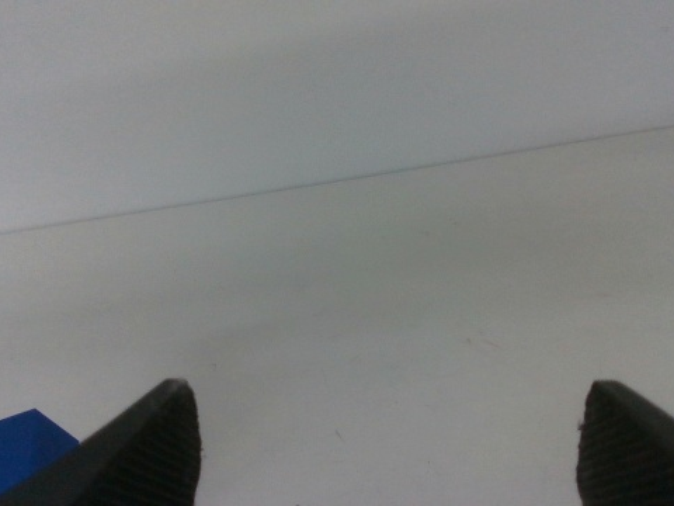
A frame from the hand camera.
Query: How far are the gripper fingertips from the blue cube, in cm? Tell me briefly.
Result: Estimated at 35.4 centimetres.
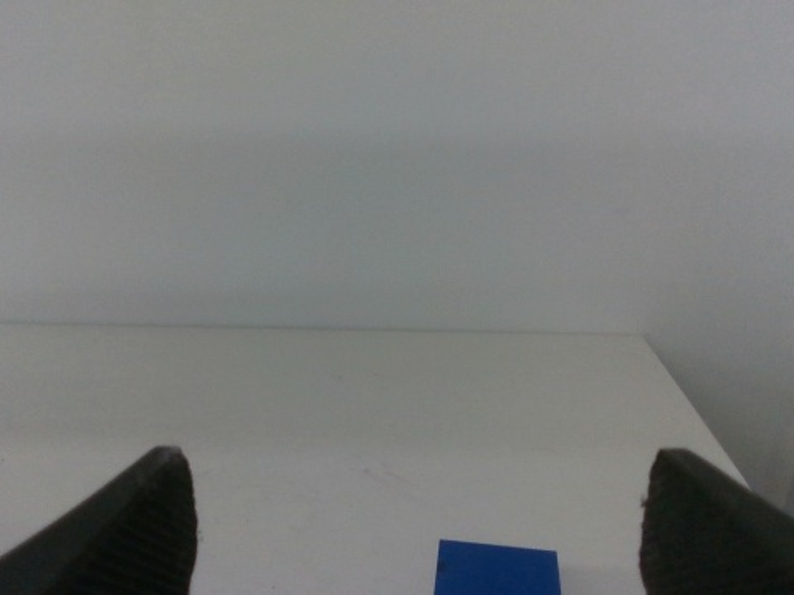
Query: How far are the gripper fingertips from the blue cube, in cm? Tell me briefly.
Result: Estimated at 23.0 centimetres.
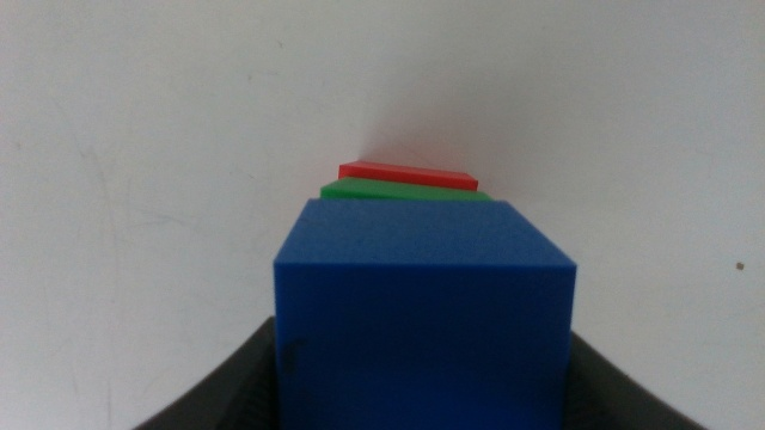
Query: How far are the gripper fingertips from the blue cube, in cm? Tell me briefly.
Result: Estimated at 3.8 centimetres.
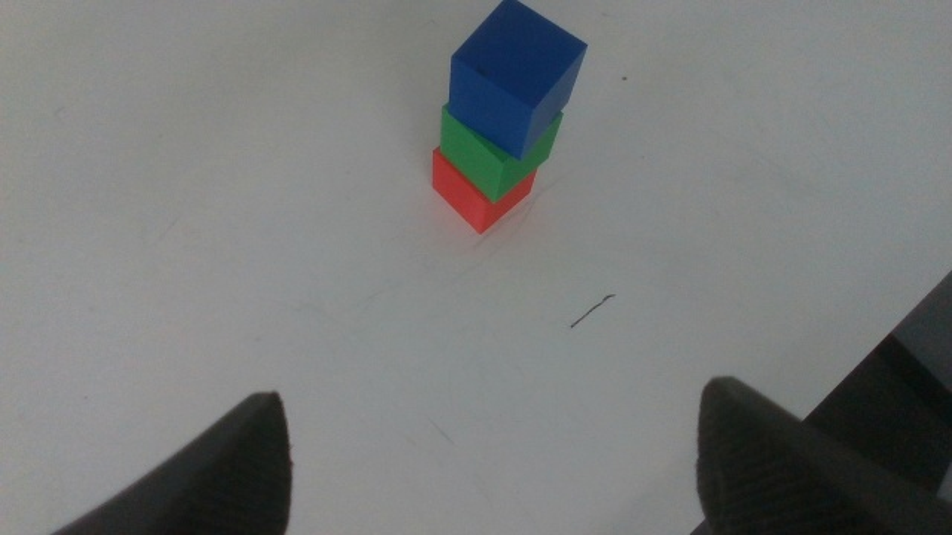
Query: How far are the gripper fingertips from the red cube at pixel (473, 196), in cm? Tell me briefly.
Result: Estimated at 29.5 centimetres.
